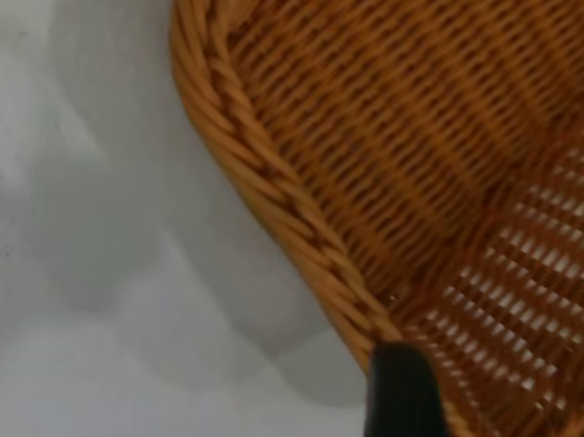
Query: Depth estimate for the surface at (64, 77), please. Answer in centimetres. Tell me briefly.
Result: The distance between the lens and the surface at (64, 77) is 26.1 cm.
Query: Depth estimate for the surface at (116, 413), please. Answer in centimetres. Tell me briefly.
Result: The distance between the lens and the surface at (116, 413) is 27.2 cm.
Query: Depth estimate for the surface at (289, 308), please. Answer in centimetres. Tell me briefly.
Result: The distance between the lens and the surface at (289, 308) is 29.7 cm.
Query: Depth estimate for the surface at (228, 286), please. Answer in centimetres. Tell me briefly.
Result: The distance between the lens and the surface at (228, 286) is 28.7 cm.
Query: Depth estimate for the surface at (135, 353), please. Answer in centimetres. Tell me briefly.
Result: The distance between the lens and the surface at (135, 353) is 27.4 cm.
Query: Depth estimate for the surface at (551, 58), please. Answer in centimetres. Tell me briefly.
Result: The distance between the lens and the surface at (551, 58) is 31.7 cm.
